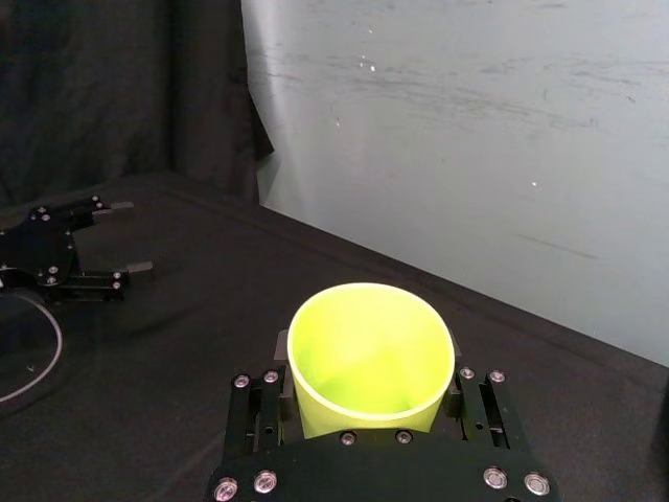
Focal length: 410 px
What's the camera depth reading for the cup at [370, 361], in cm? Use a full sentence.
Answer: The z-distance from the camera to the cup at [370, 361] is 18.6 centimeters.
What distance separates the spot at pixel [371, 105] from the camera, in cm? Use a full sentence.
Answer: The estimated depth of the spot at pixel [371, 105] from the camera is 76.5 centimeters.
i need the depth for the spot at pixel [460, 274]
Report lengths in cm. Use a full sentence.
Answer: Seen from the camera, the spot at pixel [460, 274] lies at a depth of 77.8 centimeters.
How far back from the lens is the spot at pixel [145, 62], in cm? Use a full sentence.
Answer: The photo places the spot at pixel [145, 62] at a depth of 71.5 centimeters.
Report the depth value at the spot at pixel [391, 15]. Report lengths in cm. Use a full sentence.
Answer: The depth at the spot at pixel [391, 15] is 67.3 centimeters.
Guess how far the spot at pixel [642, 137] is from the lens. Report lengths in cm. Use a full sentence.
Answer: From the lens, the spot at pixel [642, 137] is about 51.1 centimeters away.
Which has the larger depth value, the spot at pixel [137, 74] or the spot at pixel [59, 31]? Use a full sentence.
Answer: Between the spot at pixel [137, 74] and the spot at pixel [59, 31], the greater distance from the camera belongs to the spot at pixel [137, 74].
